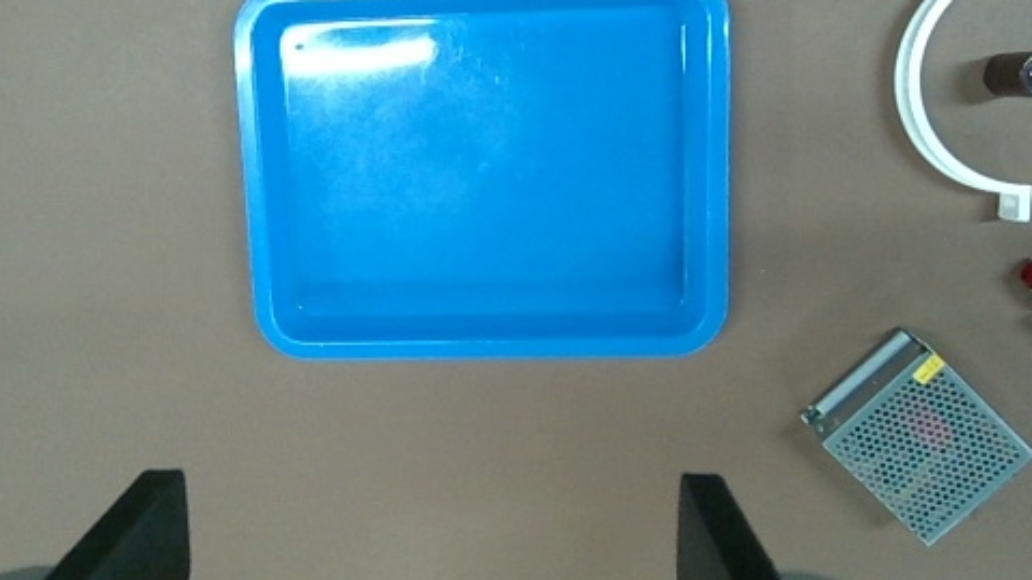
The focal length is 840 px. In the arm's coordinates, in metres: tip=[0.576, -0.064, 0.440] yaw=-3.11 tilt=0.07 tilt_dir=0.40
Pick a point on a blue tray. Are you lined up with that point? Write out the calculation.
Blue tray: pixel (485, 156)
Where the gripper would land: (512, 219)
Gap right in the image ≈ -0.018 m
Gap up in the image ≈ 0.046 m
Image right, in the arm's axes = (cos(yaw), sin(yaw)) = (cos(-3.11), sin(-3.11)) = (-1.000, -0.032)
Image up, in the arm's axes = (-sin(yaw), cos(yaw)) = (0.032, -1.000)
Move = gap right × image right + gap up × image up = -0.018 × (-1.000, -0.032) + 0.046 × (0.032, -1.000) = (0.019, -0.045) m
Goal = tip + move = (0.576, -0.064) + (0.019, -0.045) = (0.595, -0.109) m
Distance to move = √(0.019² + (-0.045)²) = 0.049 m
Lined up (within 0.02 m)? 0.049 ≥ 0.02, so no
